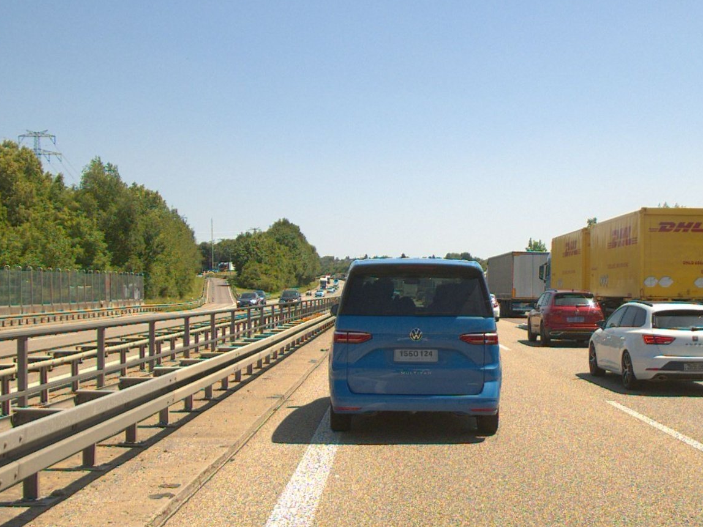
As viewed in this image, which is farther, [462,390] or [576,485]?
[462,390]

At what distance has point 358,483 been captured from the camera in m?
8.00

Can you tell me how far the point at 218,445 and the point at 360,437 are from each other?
1632 mm

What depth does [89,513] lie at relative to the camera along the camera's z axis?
6438 mm

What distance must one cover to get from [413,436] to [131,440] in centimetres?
296

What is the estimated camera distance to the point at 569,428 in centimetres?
1115

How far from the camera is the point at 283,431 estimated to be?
1087 centimetres

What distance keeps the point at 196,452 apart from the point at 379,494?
7.15 ft

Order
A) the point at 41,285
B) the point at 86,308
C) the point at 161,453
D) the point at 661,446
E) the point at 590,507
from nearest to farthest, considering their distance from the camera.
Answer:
the point at 590,507 → the point at 161,453 → the point at 661,446 → the point at 41,285 → the point at 86,308

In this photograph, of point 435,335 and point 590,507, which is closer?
point 590,507

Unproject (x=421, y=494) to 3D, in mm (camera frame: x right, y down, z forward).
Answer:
(543, 1707, 7603)

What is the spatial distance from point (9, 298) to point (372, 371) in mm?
58368

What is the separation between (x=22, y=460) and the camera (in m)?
5.63

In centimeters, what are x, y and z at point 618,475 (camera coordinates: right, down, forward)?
(227, 172, 826)

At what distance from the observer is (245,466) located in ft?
29.0

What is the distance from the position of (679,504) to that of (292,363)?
43.7 feet

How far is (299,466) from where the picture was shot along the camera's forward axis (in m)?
8.79

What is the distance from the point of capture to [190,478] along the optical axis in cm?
784

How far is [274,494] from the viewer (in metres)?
7.53

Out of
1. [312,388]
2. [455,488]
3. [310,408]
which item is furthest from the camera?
[312,388]

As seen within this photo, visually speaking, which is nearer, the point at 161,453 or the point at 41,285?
the point at 161,453

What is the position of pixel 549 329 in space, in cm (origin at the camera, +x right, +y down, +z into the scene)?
(579, 184, 2861)

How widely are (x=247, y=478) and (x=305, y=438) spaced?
2.38 metres
